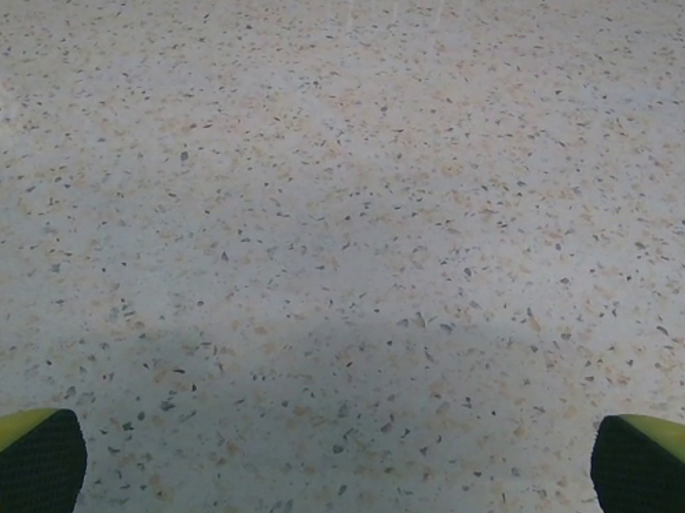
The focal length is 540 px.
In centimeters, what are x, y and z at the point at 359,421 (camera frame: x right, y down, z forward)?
(0.5, 5.0, 16.5)

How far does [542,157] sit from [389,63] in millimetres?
94

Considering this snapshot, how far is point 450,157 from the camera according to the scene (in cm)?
23.8

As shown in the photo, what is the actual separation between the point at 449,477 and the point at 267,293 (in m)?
0.08

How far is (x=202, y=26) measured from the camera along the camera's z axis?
0.951 ft

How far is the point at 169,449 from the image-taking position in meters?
0.16

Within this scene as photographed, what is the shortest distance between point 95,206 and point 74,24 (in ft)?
0.46

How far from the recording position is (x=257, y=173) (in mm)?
225

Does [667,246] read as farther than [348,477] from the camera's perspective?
Yes

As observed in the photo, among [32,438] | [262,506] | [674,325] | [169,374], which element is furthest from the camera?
[674,325]

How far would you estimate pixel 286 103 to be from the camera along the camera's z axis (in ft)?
0.83

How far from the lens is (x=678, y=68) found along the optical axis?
29.2 cm

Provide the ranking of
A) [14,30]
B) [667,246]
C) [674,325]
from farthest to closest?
1. [14,30]
2. [667,246]
3. [674,325]

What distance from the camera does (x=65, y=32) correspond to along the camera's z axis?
0.28 m

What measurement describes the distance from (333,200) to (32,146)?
5.28 inches

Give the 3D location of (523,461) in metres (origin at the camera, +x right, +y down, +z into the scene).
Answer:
(0.054, 0.061, 0.161)

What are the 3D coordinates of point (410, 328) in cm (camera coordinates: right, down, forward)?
(2.3, 2.4, 18.5)

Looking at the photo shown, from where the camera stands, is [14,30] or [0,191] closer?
[0,191]

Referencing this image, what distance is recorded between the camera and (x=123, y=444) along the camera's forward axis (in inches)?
6.13

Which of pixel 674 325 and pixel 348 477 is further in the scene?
pixel 674 325

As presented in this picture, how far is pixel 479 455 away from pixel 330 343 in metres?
0.06

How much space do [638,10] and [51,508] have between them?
38.6cm

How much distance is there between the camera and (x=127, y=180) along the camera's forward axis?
0.717 feet
